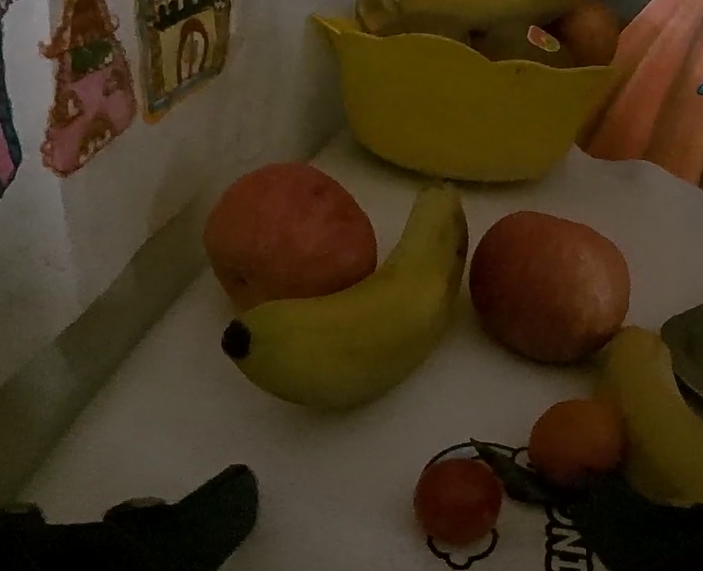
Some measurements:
Input: Where along the depth axis is point <265, 443>, counting from the camera? In meters, please. Just the number.
Output: 0.18
Input: Looking at this photo, what's the depth of point <514, 476>? In meters, please. Just the number.
Output: 0.17
Input: Which lies at a shorter distance from the camera: point <284, 487> or point <531, 170>?
Output: point <284, 487>
Input: Nearer to camera: point <448, 119>, or point <98, 75>?
Output: point <98, 75>
